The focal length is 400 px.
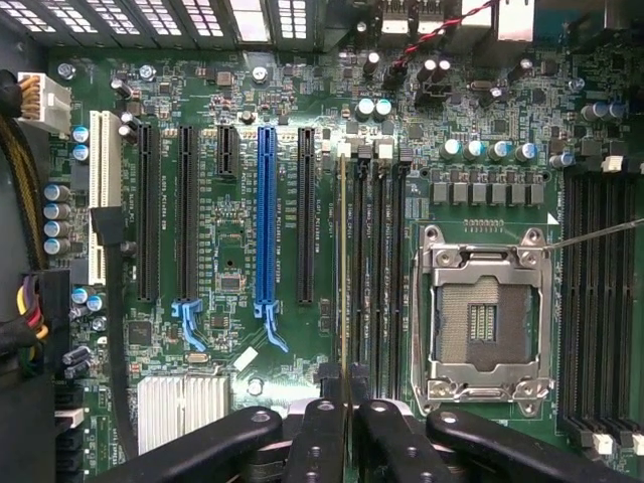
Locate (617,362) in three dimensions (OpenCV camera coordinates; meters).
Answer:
(0.163, 0.064, 0.215)

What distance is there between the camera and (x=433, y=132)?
0.698ft

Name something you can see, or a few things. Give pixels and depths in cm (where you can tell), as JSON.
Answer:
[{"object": "motherboard", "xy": [243, 253], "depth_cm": 21.1}, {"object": "ram", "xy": [342, 283]}, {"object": "empty socket", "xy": [485, 320], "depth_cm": 21.3}]

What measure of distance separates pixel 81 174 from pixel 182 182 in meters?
0.053

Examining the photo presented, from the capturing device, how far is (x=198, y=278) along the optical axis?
0.211 metres

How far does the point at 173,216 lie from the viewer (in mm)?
210

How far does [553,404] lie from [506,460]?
0.164 meters

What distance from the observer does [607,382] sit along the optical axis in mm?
214

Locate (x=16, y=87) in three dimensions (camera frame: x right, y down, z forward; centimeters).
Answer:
(-13.0, -6.8, 16.7)

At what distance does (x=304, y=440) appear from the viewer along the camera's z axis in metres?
0.090

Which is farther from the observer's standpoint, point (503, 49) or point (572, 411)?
point (572, 411)

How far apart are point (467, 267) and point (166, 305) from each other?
0.161 meters

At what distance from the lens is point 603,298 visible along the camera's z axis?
0.215m

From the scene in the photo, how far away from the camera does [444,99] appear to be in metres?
0.204

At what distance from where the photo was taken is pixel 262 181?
0.662 ft

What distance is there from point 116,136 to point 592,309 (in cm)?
26.9
